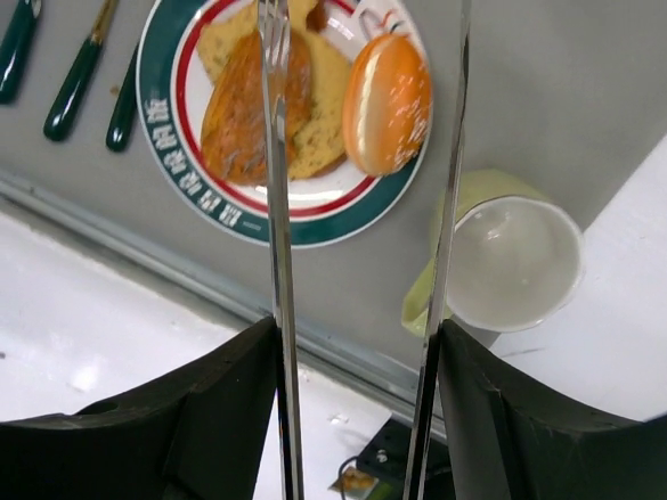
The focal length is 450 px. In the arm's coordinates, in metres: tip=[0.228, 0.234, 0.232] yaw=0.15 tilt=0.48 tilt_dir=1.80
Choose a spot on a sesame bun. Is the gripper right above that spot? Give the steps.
Sesame bun: pixel (385, 108)
Where the gripper would land: (380, 196)
Gap right in the picture ≈ 0.005 m
Gap up in the picture ≈ 0.063 m
Picture right, in the arm's axes = (cos(yaw), sin(yaw)) = (cos(0.15), sin(0.15)) = (0.989, 0.149)
Picture up, in the arm's axes = (-sin(yaw), cos(yaw)) = (-0.149, 0.989)
Move = gap right × picture right + gap up × picture up = 0.005 × (0.989, 0.149) + 0.063 × (-0.149, 0.989) = (-0.004, 0.063) m
New position = tip + move = (0.228, 0.234) + (-0.004, 0.063) = (0.224, 0.297) m
Distance to move = √((-0.004)² + 0.063²) = 0.063 m
Lined up (within 0.02 m)? 0.063 ≥ 0.02, so no
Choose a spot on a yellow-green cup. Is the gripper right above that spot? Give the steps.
Yellow-green cup: pixel (515, 270)
Where the gripper would land: (380, 196)
Gap right in the picture ≈ 0.087 m
Gap up in the picture ≈ -0.031 m
Picture right, in the arm's axes = (cos(yaw), sin(yaw)) = (cos(0.15), sin(0.15)) = (0.989, 0.149)
Picture up, in the arm's axes = (-sin(yaw), cos(yaw)) = (-0.149, 0.989)
Move = gap right × picture right + gap up × picture up = 0.087 × (0.989, 0.149) + (-0.031) × (-0.149, 0.989) = (0.091, -0.018) m
New position = tip + move = (0.228, 0.234) + (0.091, -0.018) = (0.319, 0.216) m
Distance to move = √(0.091² + (-0.018)²) = 0.093 m
Lined up (within 0.02 m)? 0.093 ≥ 0.02, so no
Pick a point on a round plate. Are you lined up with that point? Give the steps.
Round plate: pixel (333, 205)
Where the gripper would land: (380, 196)
Gap right in the picture ≈ -0.036 m
Gap up in the picture ≈ -0.008 m
Picture right, in the arm's axes = (cos(yaw), sin(yaw)) = (cos(0.15), sin(0.15)) = (0.989, 0.149)
Picture up, in the arm's axes = (-sin(yaw), cos(yaw)) = (-0.149, 0.989)
Move = gap right × picture right + gap up × picture up = -0.036 × (0.989, 0.149) + (-0.008) × (-0.149, 0.989) = (-0.034, -0.013) m
New position = tip + move = (0.228, 0.234) + (-0.034, -0.013) = (0.194, 0.221) m
Distance to move = √((-0.034)² + (-0.013)²) = 0.036 m
Lined up (within 0.02 m)? 0.036 ≥ 0.02, so no
